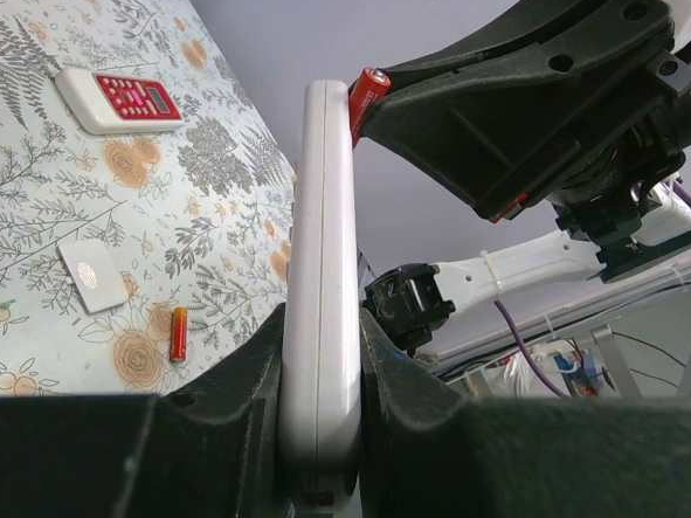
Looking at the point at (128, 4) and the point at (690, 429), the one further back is the point at (128, 4).
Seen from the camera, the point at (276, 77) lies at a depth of 737mm.
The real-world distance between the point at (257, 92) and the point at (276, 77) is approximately 40mm.
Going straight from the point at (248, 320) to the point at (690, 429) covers 423mm.
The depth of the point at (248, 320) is 438mm.
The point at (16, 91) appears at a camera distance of 308mm.
